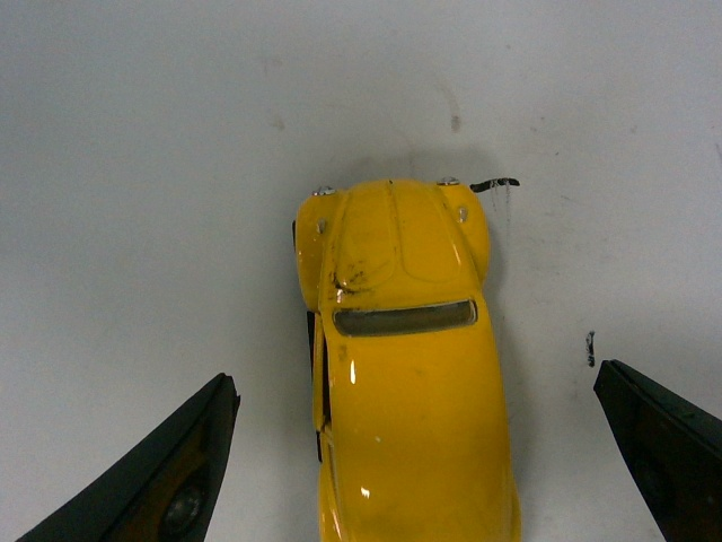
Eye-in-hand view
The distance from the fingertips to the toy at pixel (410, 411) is 1.2 cm.
